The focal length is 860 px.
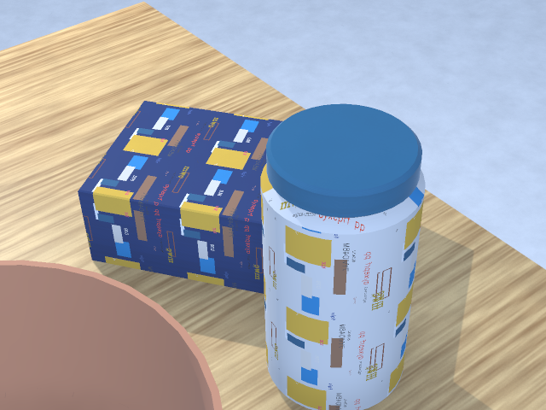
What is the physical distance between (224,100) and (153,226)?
203 mm

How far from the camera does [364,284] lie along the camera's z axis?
1.260 ft

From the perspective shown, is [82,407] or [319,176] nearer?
[319,176]

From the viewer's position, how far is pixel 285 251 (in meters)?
0.385

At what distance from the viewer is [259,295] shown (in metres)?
0.517

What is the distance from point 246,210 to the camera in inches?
19.24

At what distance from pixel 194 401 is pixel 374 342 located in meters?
0.101

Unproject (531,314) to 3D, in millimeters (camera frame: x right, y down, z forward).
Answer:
(151, 64, 501)

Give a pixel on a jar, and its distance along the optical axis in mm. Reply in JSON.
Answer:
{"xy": [339, 253], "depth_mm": 371}

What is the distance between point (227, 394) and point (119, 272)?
0.389 feet

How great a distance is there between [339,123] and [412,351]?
0.156 meters

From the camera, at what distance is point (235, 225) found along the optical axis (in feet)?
1.598

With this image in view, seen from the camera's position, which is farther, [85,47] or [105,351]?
[85,47]

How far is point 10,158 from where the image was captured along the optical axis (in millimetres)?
628

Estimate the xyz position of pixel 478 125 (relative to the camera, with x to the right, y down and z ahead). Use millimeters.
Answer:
(457, -176, 1917)

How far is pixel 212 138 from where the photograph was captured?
0.544m

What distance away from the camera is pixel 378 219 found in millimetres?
366

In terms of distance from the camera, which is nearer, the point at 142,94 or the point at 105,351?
the point at 105,351
